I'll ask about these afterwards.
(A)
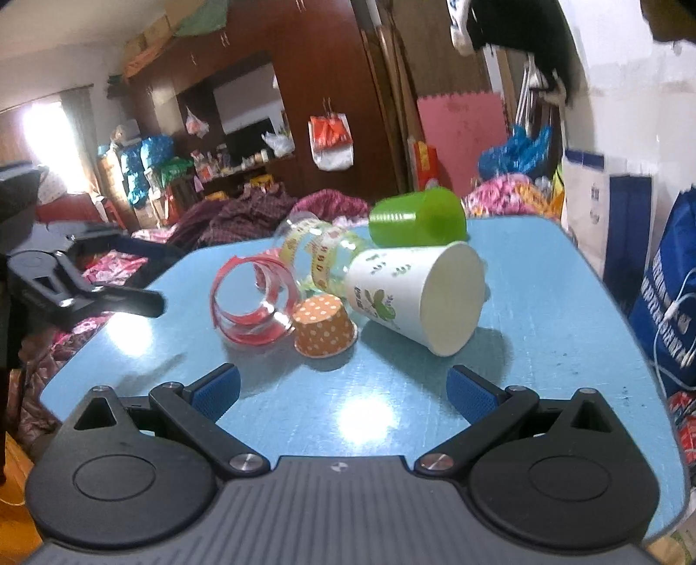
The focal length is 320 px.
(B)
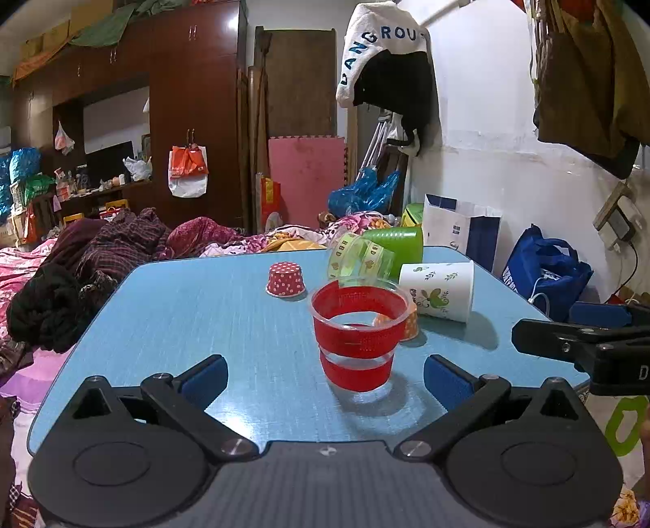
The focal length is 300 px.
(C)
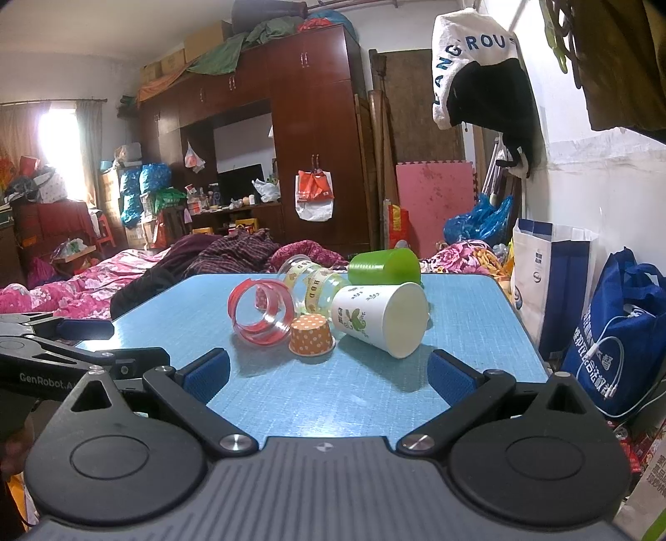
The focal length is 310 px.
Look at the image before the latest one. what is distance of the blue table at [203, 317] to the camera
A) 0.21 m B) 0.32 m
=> B)
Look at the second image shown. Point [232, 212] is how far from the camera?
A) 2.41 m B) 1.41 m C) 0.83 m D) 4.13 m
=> A)
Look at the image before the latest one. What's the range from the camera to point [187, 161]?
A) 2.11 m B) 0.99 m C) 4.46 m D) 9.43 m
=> A)
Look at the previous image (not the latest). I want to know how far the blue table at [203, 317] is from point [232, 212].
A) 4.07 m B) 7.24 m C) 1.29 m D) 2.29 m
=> D)
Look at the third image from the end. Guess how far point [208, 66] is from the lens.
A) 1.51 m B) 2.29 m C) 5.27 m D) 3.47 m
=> B)
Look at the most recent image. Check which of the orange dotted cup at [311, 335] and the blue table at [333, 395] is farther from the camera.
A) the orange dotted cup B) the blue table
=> A)
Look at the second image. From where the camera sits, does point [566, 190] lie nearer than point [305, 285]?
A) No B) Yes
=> A)
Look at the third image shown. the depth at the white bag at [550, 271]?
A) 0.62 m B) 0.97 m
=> A)
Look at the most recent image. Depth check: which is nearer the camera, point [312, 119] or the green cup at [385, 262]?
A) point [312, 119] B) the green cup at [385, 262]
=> B)
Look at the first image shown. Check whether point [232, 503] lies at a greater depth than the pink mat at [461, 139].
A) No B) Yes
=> A)
